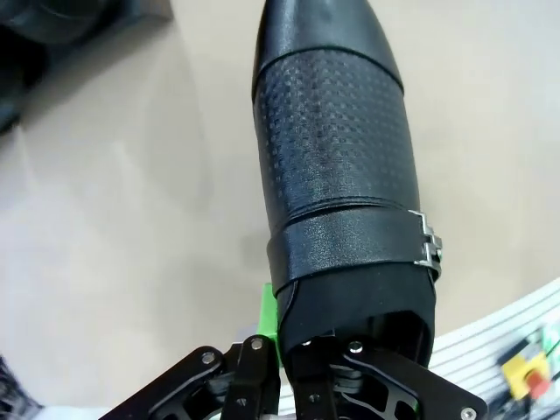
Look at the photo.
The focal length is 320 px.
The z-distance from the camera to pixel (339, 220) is 4.2 in.
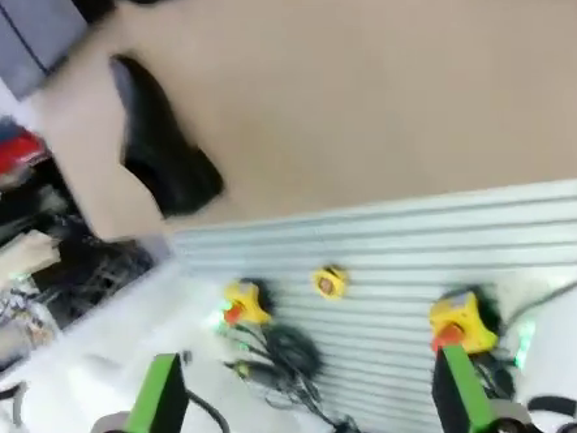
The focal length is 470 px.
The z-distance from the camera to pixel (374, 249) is 29.7 in.
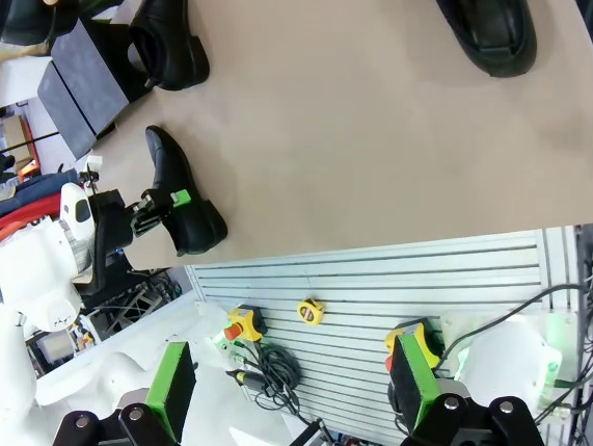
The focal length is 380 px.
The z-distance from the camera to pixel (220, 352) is 40.1 in.
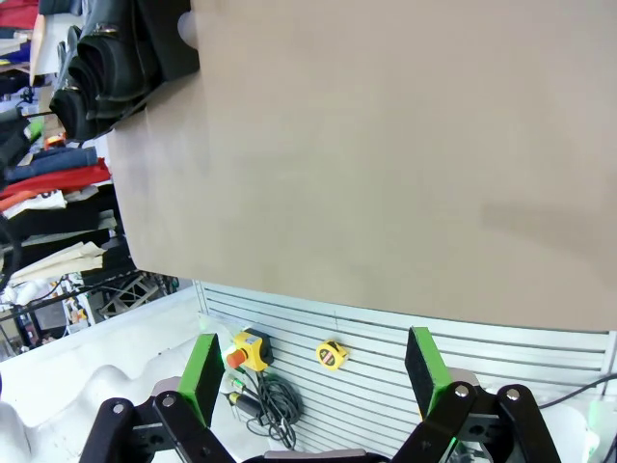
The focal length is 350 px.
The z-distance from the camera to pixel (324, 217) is 16.8 in.
